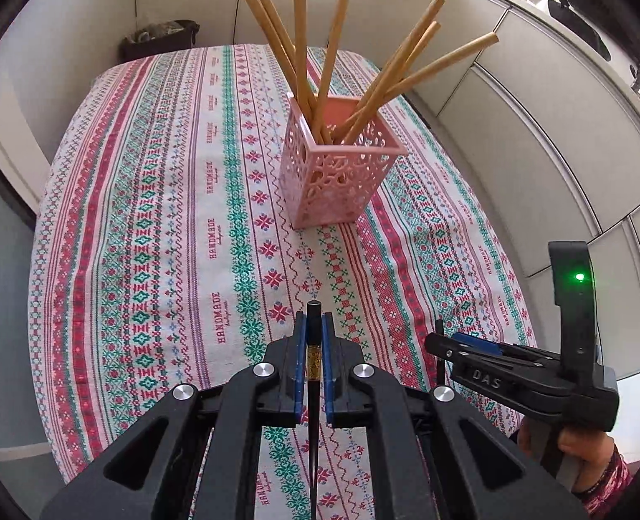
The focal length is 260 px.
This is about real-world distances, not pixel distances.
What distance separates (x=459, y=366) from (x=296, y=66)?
245 mm

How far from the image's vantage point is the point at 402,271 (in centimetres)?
25.4

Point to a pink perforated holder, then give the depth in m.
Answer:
(337, 168), 0.175 m

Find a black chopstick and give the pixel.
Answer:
[313,422]

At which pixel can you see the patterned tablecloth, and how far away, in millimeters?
(157,235), 206 millimeters

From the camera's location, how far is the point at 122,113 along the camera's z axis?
243mm

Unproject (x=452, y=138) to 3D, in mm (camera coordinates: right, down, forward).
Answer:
(552, -502, 877)

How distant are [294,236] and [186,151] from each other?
0.539 ft

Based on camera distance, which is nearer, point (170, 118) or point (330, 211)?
point (330, 211)

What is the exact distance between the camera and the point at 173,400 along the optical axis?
6.0 cm

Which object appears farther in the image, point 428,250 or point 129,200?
point 428,250

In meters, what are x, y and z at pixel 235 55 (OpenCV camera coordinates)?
(-0.159, -0.388, 0.354)

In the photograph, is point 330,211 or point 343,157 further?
point 330,211

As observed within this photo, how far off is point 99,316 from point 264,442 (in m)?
0.176

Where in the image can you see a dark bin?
(161,39)

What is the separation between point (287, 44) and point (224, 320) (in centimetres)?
22.4

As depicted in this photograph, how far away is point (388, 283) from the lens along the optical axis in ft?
0.801

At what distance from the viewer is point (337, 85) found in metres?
0.380

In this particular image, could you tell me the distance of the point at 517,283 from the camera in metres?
0.296

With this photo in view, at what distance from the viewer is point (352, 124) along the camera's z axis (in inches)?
7.57

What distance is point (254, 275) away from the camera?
21.4 cm
